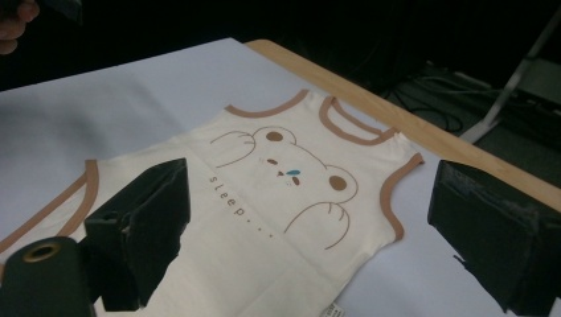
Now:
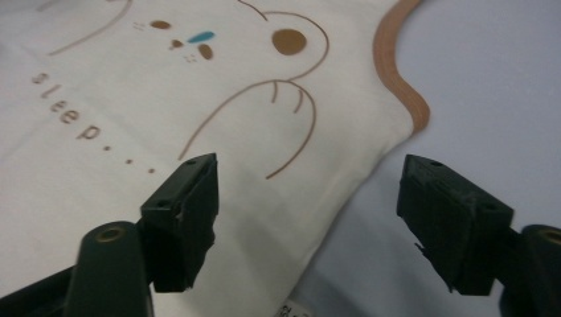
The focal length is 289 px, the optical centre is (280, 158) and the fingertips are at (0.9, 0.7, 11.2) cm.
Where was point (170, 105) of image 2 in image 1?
[278, 205]
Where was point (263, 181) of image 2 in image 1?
[323, 250]
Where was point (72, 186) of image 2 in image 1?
[233, 236]
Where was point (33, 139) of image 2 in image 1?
[213, 210]
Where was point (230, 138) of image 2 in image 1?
[308, 226]
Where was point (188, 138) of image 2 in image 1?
[288, 223]
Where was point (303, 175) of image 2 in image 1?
[342, 250]
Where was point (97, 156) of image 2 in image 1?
[244, 224]
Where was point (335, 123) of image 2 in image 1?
[358, 228]
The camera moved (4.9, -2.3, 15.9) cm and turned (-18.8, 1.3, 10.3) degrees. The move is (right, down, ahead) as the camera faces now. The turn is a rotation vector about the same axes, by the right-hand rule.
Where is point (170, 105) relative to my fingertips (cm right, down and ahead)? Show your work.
In image 1: (278, 205)
Lens distortion: small
Corrected for the turn = (278, 205) rotated by (18.8, -1.3, -10.3) degrees = (271, 110)
Shift in x = 271 − 170 = 101 px
Pixels from centre = 271 − 280 = -9 px
Depth = (focal length × move right − pixels from centre × move ahead) ÷ shift = (289 × 4.9 − (-9) × 15.9) ÷ 101 = (1416.1 − (-143.1)) ÷ 101 = 1559.2 ÷ 101 = 15.4 cm
Right of the camera = (x − centre x) × depth ÷ focal length = (170 − 280) × 15.4 ÷ 289 = -5.9 cm
Down from the camera = (y − centre y) × depth ÷ focal length = (105 − 158) × 15.4 ÷ 289 = -2.8 cm
From the fingertips = (right, down, depth) − fingertips = (-5.9, -2.8, 15.4) − (0.9, 0.7, 11.2) = (-6.8, -3.5, 4.2) cm
Would closing now pinch that exact spot? no
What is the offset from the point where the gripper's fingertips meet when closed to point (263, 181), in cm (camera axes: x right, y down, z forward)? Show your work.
In image 1: (323, 250)
Lens distortion: small
Corrected for the turn = (323, 250) rotated by (18.8, -1.3, -10.3) degrees = (321, 145)
Shift in x = 321 − 263 = 58 px
Pixels from centre = 321 − 280 = 41 px
Depth = (focal length × move right − pixels from centre × move ahead) ÷ shift = (289 × 4.9 − 41 × 15.9) ÷ 58 = (1416.1 − 651.9) ÷ 58 = 764.2 ÷ 58 = 13.2 cm
Right of the camera = (x − centre x) × depth ÷ focal length = (263 − 280) × 13.2 ÷ 289 = -0.8 cm
Down from the camera = (y − centre y) × depth ÷ focal length = (181 − 158) × 13.2 ÷ 289 = 1.1 cm
From the fingertips = (right, down, depth) − fingertips = (-0.8, 1.1, 13.2) − (0.9, 0.7, 11.2) = (-1.7, 0.4, 2.0) cm
Would closing now pinch that exact spot? no
